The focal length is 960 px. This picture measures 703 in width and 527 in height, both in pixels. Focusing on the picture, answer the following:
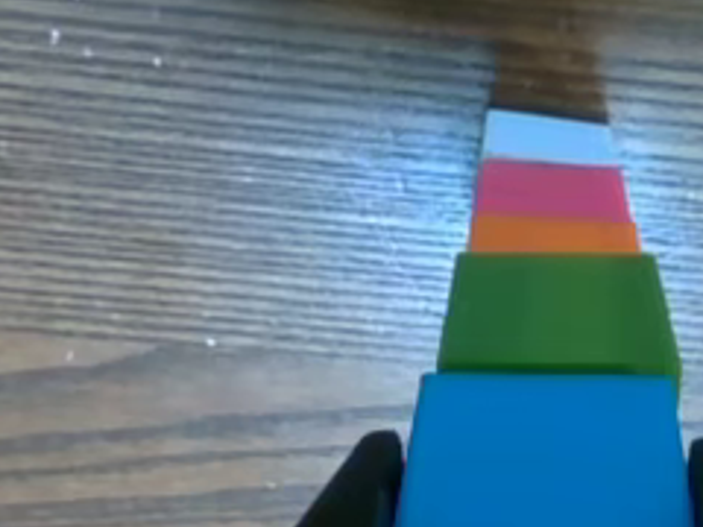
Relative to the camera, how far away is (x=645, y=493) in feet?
0.271

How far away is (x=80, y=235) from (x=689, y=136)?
5.20 inches

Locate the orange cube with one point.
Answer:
(555,235)

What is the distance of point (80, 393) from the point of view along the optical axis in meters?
0.240

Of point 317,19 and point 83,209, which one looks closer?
point 317,19

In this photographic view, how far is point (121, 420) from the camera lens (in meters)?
0.241

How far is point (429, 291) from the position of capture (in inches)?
8.42

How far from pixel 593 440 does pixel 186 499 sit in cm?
17.7

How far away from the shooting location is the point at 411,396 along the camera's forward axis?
8.91 inches

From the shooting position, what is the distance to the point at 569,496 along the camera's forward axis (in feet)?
0.274

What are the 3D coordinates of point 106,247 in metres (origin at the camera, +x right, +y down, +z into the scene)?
(-0.051, -0.004, 0.222)

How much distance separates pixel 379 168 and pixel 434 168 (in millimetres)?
12

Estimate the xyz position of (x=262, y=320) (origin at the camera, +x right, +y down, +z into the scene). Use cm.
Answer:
(-1.9, 1.2, 22.4)

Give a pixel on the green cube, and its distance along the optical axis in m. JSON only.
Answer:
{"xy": [555, 317], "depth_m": 0.107}

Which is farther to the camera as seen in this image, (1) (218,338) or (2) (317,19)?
(1) (218,338)

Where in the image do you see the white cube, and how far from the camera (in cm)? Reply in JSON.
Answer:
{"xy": [543, 139], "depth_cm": 18.1}

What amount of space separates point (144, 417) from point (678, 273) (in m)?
0.128

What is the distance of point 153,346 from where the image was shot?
0.759 ft

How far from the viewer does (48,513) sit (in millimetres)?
258
